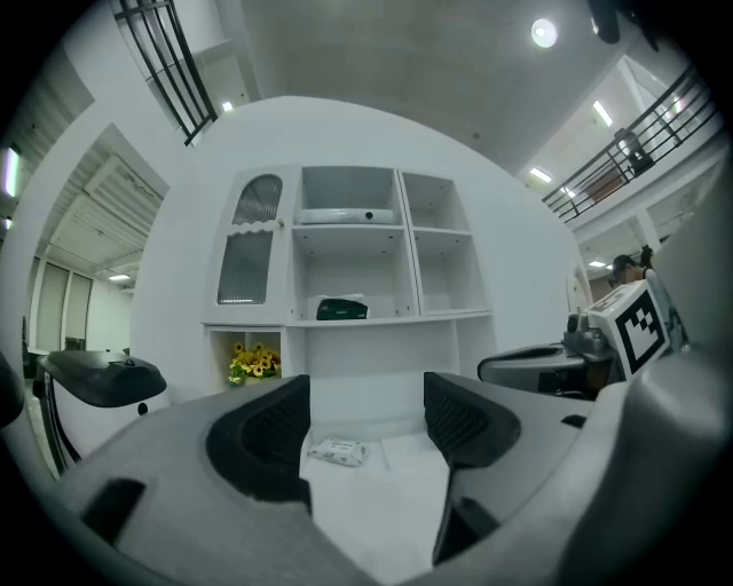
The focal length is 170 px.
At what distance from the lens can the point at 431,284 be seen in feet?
2.642

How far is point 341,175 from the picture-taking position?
26.08 inches

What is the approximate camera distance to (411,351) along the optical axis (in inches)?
28.42

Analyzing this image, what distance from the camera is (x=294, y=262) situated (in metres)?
0.576

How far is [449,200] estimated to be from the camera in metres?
0.729

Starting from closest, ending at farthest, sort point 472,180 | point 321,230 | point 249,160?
1. point 321,230
2. point 249,160
3. point 472,180

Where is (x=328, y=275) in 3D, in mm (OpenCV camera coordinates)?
(-171, -75, 763)

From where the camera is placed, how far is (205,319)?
42.5 cm

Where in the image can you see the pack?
(338,452)

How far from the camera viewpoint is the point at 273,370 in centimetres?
48.7

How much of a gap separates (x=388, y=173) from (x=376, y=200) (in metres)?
0.170

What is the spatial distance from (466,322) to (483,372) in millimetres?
619

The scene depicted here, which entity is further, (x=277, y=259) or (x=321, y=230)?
(x=321, y=230)

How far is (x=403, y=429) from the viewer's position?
627mm

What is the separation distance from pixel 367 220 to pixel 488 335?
24.00 inches

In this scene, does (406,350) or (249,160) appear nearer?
(406,350)

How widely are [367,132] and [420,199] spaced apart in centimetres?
80.2

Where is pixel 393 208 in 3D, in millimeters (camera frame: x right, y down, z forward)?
(115, -352, 684)
